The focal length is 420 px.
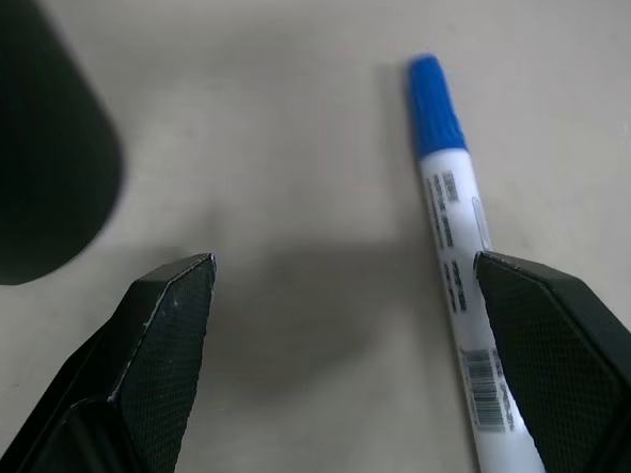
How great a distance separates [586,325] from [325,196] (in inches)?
2.78

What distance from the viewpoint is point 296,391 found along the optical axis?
0.332 feet

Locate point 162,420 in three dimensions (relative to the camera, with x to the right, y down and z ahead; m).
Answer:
(-0.024, 0.029, 0.067)

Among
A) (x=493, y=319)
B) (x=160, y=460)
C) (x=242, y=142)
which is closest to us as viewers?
(x=160, y=460)

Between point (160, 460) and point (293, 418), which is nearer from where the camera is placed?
point (160, 460)

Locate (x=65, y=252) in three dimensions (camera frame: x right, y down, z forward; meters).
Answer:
(-0.065, 0.004, 0.108)

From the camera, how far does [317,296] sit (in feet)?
0.360

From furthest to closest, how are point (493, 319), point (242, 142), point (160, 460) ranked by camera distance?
point (242, 142) > point (493, 319) > point (160, 460)

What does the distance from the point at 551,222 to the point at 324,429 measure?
85 mm

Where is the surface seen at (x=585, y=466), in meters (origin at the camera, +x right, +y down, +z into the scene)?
(0.040, 0.034, 0.063)

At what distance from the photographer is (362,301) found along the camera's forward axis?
0.111 m

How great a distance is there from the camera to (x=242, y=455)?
0.094 metres

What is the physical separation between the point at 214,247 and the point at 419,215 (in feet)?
0.190

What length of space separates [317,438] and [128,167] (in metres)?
0.087

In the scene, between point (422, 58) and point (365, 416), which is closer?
point (365, 416)

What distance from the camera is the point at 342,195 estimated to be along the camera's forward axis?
119 millimetres

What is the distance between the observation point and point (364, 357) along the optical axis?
0.106 m

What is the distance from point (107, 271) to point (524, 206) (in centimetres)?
11.7

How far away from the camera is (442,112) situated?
11.9 centimetres

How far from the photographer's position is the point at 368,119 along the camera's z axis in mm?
127

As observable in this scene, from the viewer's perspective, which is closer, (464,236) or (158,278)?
(158,278)

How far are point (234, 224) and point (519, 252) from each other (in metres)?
0.079

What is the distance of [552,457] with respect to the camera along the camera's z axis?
70 millimetres
